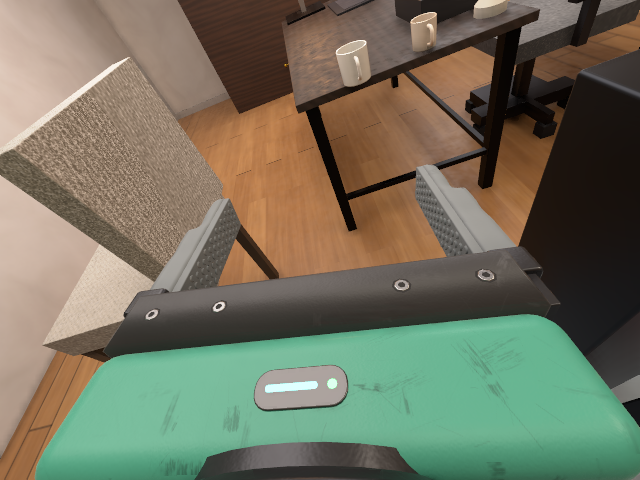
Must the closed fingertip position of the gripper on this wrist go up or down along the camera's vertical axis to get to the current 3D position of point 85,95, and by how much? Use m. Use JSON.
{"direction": "up", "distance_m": 0.267}

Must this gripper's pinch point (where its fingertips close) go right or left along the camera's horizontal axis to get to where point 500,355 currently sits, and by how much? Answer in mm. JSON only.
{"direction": "right", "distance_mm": 33}

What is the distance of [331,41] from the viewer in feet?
4.398

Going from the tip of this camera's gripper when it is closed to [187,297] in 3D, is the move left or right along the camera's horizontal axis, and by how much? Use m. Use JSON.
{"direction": "left", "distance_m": 0.041}

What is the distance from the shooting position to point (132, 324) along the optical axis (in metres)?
0.078

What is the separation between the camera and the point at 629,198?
104 millimetres

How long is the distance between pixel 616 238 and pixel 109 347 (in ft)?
0.613

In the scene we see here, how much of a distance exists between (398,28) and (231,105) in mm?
2929

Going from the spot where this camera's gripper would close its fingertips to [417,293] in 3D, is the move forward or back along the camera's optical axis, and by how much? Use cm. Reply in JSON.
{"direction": "back", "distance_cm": 9.4}

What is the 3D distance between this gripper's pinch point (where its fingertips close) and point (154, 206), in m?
0.631

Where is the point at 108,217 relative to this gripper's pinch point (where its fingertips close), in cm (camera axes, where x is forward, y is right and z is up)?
(35.9, -40.2, 1.8)

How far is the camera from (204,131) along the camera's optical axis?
324.8 cm

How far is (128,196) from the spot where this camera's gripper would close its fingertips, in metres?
0.591

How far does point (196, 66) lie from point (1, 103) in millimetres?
2193

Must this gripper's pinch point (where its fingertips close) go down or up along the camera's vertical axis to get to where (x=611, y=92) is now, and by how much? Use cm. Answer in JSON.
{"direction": "up", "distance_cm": 2.8}

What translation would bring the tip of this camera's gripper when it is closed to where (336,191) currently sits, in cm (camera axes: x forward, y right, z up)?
(115.0, 7.7, 20.6)

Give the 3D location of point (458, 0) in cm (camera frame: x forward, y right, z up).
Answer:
(100.9, 50.7, 87.7)

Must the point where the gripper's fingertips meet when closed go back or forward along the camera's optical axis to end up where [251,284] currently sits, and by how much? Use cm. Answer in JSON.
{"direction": "back", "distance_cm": 8.1}

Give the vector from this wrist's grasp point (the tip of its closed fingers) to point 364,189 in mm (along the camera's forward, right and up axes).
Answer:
(1190, 217, 223)

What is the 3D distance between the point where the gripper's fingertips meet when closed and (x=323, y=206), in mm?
1577
